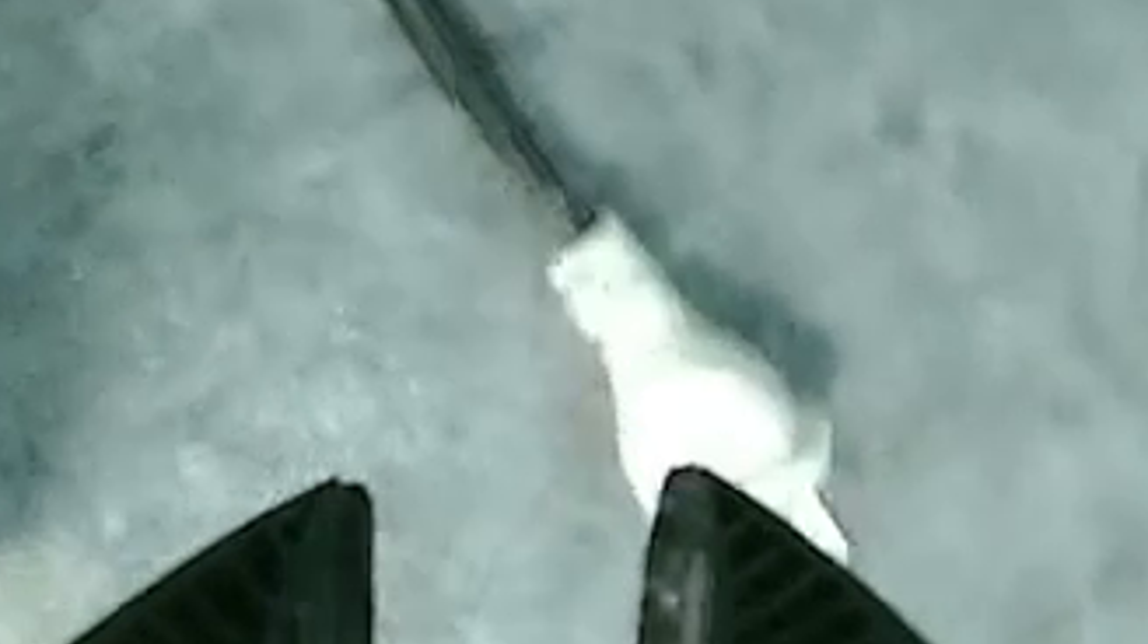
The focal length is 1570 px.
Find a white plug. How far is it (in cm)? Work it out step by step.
Location: (694, 383)
Edges: (631, 485), (755, 351)
Size in pixels = √((755 - 631)² + (485 - 351)²) = 183 px
Physical size ≈ 2.3 cm
Distance from the camera = focal length × physical size / size in pixels = 1570 × 2.3 / 183 = 19.7 cm
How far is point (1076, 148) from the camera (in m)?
0.17
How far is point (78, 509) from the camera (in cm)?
20.6
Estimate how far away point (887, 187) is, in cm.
17.9
